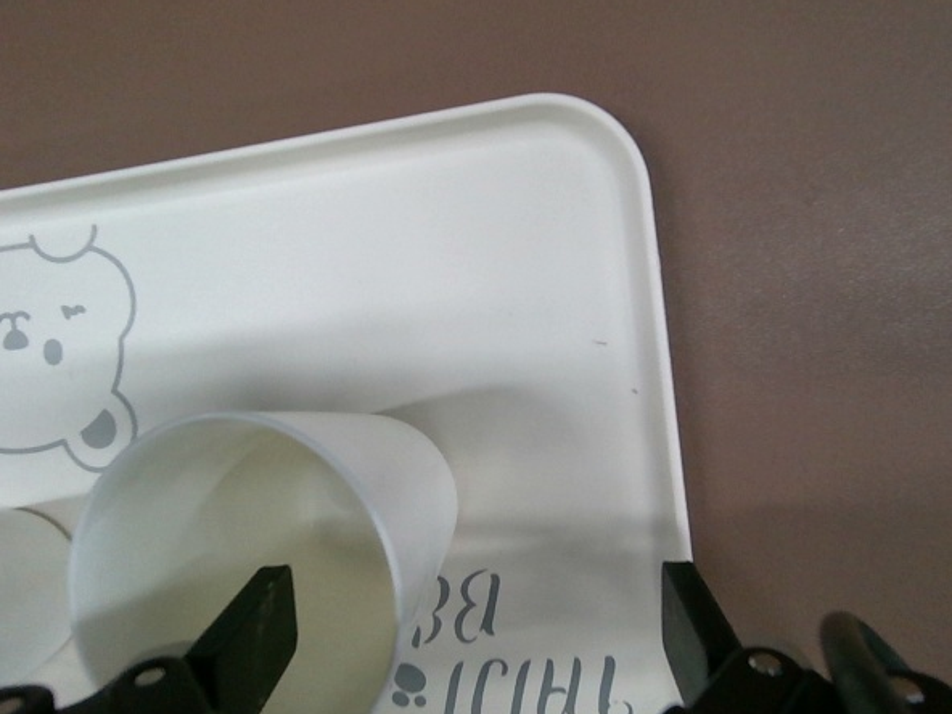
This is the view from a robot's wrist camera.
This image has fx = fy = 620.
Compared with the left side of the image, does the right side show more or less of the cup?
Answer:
Less.
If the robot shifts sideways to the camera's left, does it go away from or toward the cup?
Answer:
Toward.
